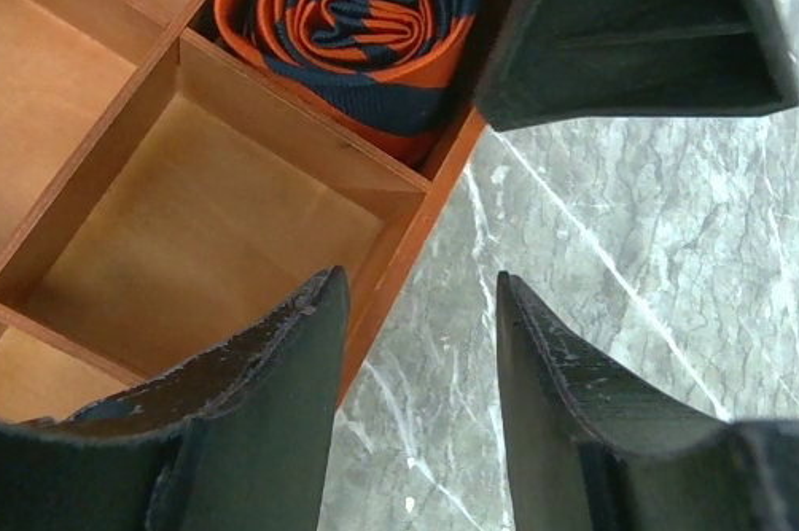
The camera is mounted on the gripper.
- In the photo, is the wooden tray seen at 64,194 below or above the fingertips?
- above
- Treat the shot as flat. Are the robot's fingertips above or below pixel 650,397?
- above
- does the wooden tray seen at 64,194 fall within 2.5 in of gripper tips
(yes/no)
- no
